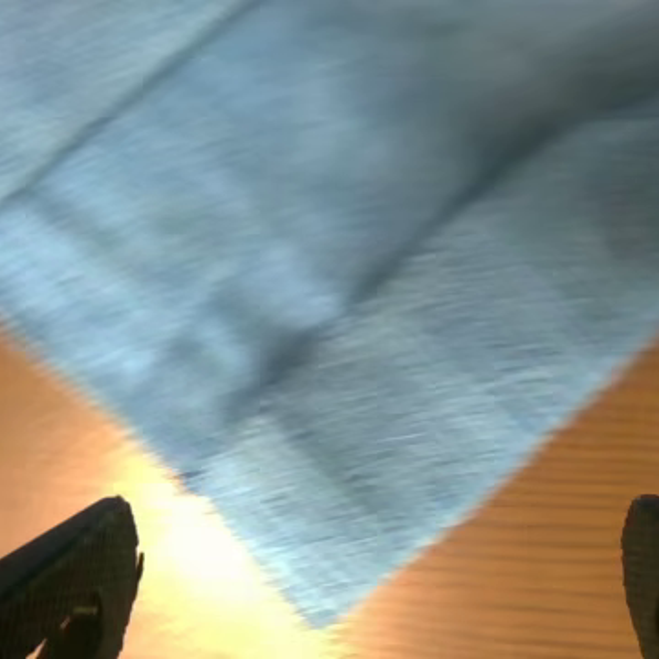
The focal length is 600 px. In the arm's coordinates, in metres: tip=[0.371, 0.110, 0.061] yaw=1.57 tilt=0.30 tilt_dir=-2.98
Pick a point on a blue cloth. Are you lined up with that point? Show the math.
Blue cloth: pixel (337, 220)
Where the gripper would land: (384, 419)
Offset right in the image ≈ -0.013 m
Offset up in the image ≈ 0.053 m
Image right, in the arm's axes = (cos(yaw), sin(yaw)) = (cos(1.57), sin(1.57)) = (0.001, 1.000)
Image up, in the arm's axes = (-sin(yaw), cos(yaw)) = (-1.000, 0.001)
Move = offset right · image right + offset up · image up = -0.013 · (0.001, 1.000) + 0.053 · (-1.000, 0.001) = (-0.053, -0.013) m
Target = tip + move = (0.371, 0.110) + (-0.053, -0.013) = (0.318, 0.097) m
Distance to move = √((-0.053)² + (-0.013)²) = 0.055 m
Lined up (within 0.02 m)? 0.055 ≥ 0.02, so no
